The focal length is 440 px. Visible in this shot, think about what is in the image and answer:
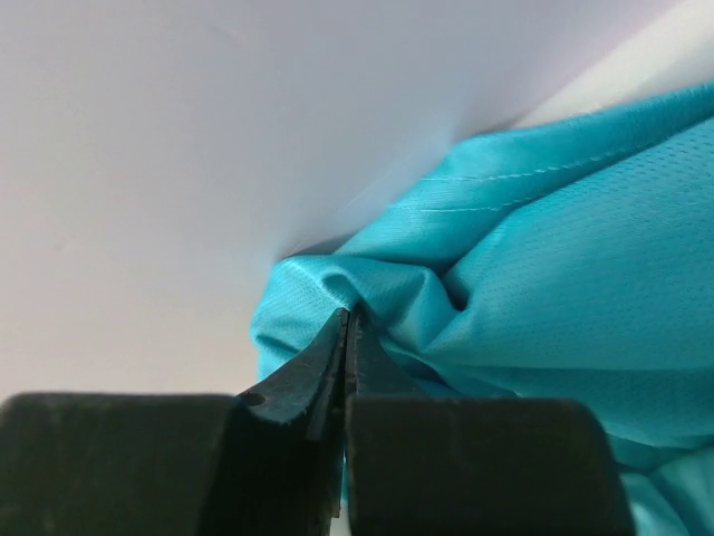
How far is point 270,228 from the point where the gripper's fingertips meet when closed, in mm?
41

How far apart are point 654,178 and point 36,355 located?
0.952 feet

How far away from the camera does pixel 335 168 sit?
12.3cm

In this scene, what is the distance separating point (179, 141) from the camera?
4.47 inches

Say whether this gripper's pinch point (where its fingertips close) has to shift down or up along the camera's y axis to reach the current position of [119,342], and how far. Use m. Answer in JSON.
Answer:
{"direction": "down", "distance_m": 0.021}

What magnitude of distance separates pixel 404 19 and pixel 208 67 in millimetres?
44

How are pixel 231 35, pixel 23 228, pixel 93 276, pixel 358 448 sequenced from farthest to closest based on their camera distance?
1. pixel 93 276
2. pixel 23 228
3. pixel 231 35
4. pixel 358 448

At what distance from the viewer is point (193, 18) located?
8.8 cm

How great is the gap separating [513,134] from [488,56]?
0.02 metres

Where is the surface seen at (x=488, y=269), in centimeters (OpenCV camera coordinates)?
(3.3, 0.1, 11.9)

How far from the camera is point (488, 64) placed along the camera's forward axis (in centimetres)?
9.7

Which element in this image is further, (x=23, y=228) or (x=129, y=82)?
(x=23, y=228)

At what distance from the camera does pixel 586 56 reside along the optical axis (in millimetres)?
95

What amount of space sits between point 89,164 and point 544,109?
121 mm

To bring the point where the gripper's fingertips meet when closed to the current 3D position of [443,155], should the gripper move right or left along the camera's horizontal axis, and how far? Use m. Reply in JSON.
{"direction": "right", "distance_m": 0.027}

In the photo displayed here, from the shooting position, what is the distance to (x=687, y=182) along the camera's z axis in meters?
0.09

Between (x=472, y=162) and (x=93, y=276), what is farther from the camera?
(x=93, y=276)

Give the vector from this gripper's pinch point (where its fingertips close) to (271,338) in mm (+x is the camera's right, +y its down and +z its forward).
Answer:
(-32, 10, 23)

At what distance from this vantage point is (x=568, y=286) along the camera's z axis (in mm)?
106

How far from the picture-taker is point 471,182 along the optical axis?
0.12m

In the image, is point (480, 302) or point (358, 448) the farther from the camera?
point (480, 302)

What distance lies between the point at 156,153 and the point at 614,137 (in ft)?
0.37

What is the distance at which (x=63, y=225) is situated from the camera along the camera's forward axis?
0.14 metres

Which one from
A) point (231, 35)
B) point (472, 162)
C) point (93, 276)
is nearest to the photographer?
point (231, 35)

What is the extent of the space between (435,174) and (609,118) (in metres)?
0.04

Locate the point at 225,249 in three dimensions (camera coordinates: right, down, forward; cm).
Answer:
(-4.9, -0.6, 15.5)

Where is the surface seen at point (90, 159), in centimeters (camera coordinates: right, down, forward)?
(-7.4, -2.9, 11.8)
